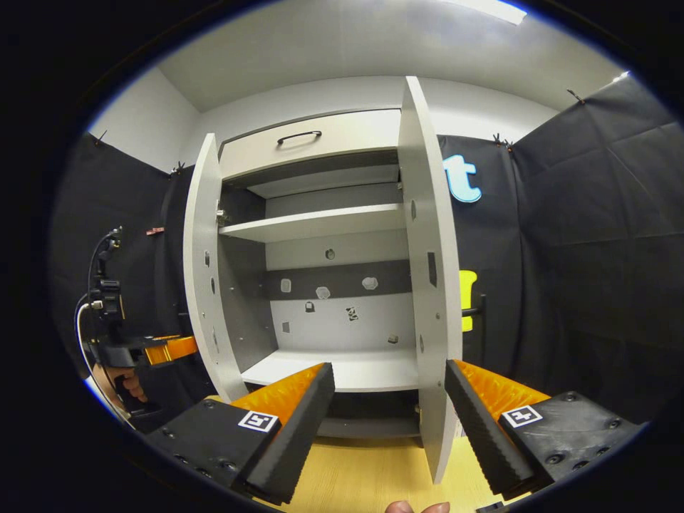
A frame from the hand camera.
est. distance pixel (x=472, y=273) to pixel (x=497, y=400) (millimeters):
948
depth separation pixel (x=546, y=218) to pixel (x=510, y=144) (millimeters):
187
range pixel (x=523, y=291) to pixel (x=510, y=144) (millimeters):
918
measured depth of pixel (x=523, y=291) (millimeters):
829
